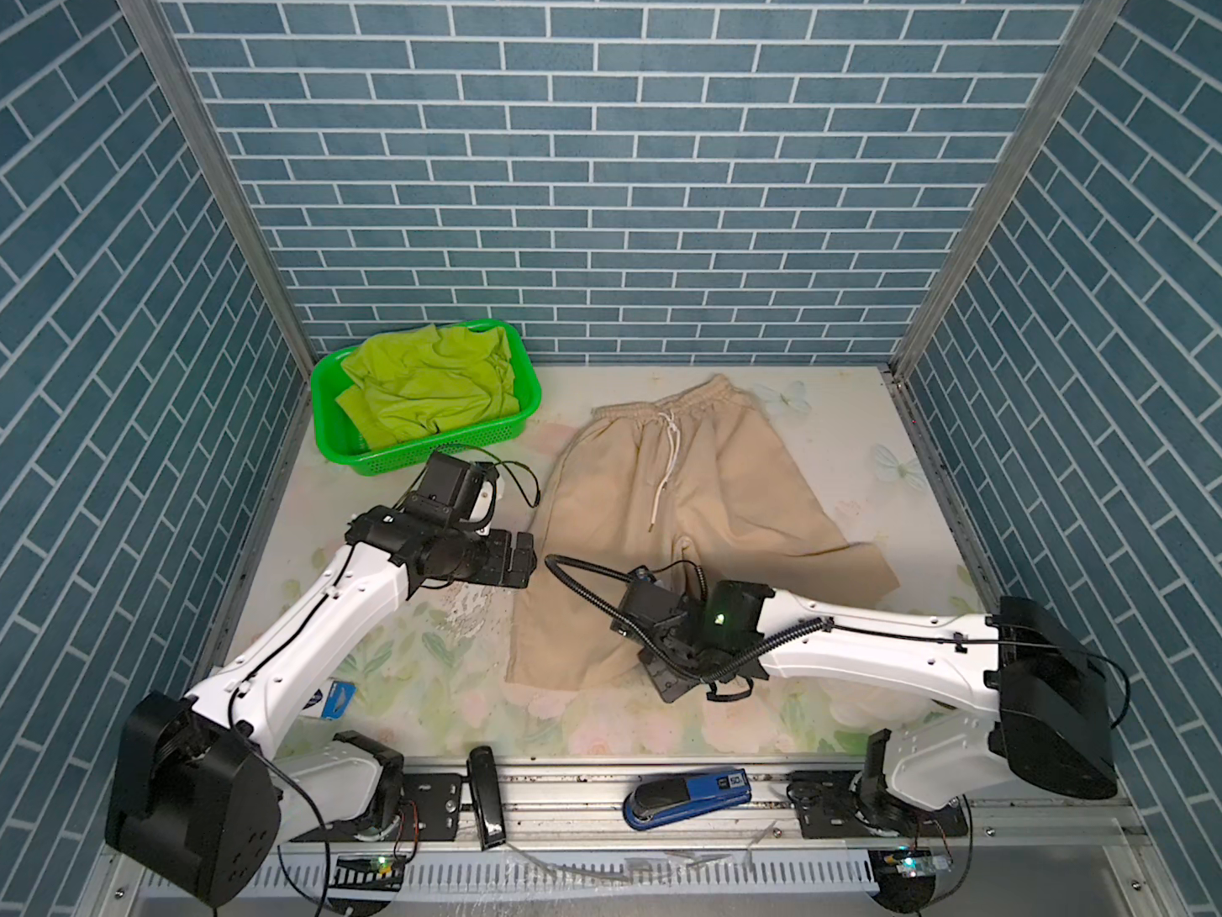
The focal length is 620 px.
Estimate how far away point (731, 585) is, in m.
0.593
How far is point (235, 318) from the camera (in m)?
1.030
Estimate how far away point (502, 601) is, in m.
0.929
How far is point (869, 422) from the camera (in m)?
1.174
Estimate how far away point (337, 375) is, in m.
1.114
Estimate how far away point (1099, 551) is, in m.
0.798
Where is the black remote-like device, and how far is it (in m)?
(483, 778), 0.750 m
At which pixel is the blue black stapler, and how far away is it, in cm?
(654, 803), 70.5 cm
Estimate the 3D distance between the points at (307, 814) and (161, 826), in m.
0.155
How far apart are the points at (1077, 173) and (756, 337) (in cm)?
54.1
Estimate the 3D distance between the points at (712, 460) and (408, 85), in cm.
73.6
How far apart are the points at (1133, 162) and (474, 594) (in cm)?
103.1
